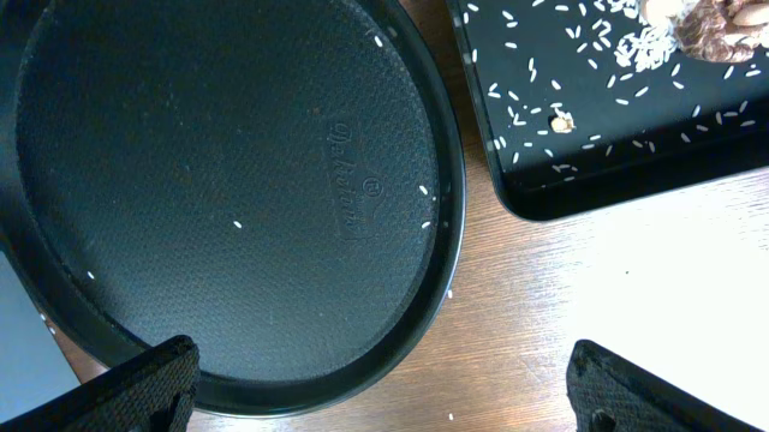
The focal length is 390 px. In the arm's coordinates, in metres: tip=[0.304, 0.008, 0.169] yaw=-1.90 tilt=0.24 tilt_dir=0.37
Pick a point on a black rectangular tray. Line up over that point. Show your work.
Black rectangular tray: pixel (543, 193)
Spot straight below the gripper: (422, 204)
Error right in the picture ~ 0.076 m
Error up in the picture ~ 0.010 m
Picture right, in the arm's axes = (cos(yaw), sin(yaw)) = (cos(-1.90), sin(-1.90)) = (-0.323, -0.946)
Picture up, in the arm's axes = (-sin(yaw), cos(yaw)) = (0.946, -0.323)
Move = error right * picture right + error up * picture up = 0.076 * (-0.323, -0.946) + 0.010 * (0.946, -0.323) = (-0.015, -0.075) m
Goal = tip + move = (0.304, 0.008) + (-0.015, -0.075) = (0.289, -0.067) m
Length of the move = sqrt((-0.015)**2 + (-0.075)**2) = 0.076 m
Lined up before the move (within 0.02 m)? 0.076 >= 0.02, so no
